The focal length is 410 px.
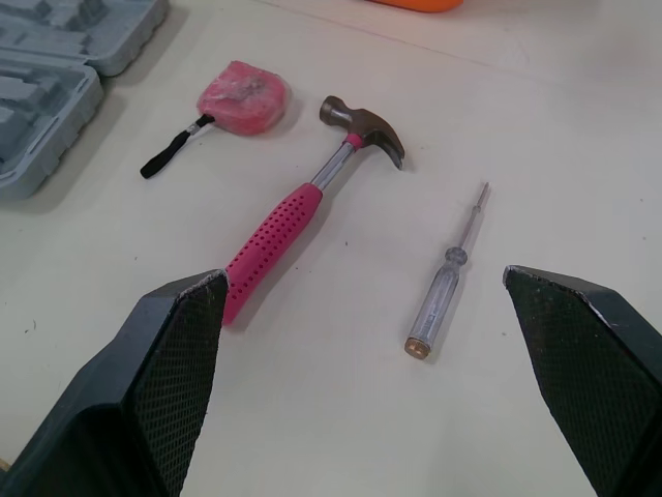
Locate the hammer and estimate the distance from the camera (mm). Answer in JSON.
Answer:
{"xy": [311, 202], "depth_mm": 253}

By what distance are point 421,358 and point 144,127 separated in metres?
0.247

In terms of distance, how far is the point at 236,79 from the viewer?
0.309m

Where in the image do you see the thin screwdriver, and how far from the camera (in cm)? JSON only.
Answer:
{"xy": [445, 281], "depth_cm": 23.2}

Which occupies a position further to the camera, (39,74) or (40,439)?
(39,74)

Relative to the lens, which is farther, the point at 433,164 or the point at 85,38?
the point at 85,38

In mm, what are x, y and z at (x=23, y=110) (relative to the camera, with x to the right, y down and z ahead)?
(-222, -100, 290)

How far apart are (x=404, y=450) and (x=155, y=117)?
0.903ft

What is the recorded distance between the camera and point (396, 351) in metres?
0.213

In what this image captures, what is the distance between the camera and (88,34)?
34.4 cm

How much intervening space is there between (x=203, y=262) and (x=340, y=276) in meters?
0.081

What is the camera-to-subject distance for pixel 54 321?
220 millimetres

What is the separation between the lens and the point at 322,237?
0.814 ft

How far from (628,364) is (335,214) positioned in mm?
204

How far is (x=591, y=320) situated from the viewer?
7.0 cm

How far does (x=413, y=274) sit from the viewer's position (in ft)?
0.772

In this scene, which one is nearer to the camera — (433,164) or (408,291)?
(408,291)

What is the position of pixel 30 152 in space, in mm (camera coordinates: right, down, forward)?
(-195, -63, 260)

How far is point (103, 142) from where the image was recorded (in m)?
0.284
